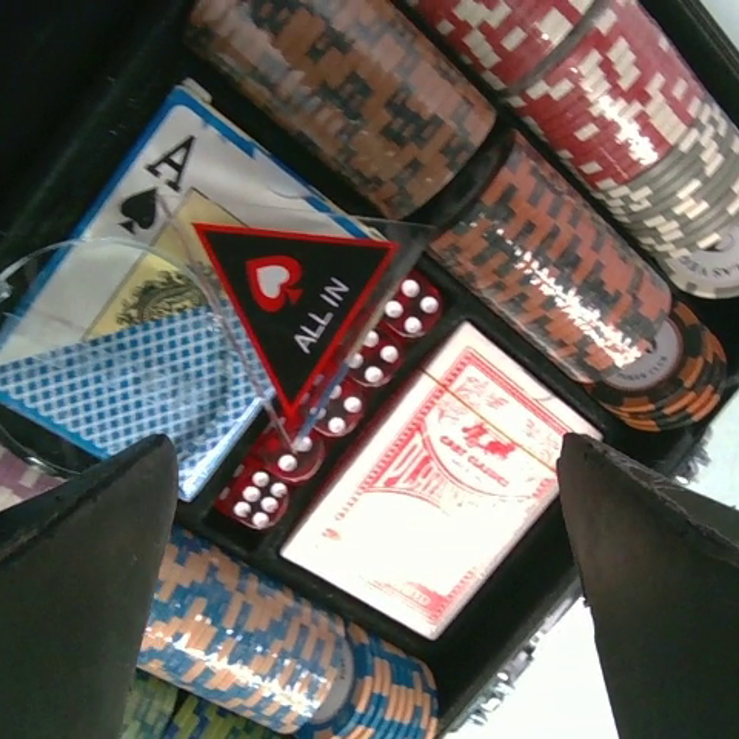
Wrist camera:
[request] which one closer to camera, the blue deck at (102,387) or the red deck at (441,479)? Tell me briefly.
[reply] The blue deck, by the look of it.
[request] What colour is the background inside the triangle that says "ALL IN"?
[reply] Black
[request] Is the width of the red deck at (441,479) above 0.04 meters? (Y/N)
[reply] Y.
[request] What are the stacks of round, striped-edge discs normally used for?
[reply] They are poker chips, used for placing bets in games such as poker.
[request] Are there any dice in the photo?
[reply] Yes, several dice.
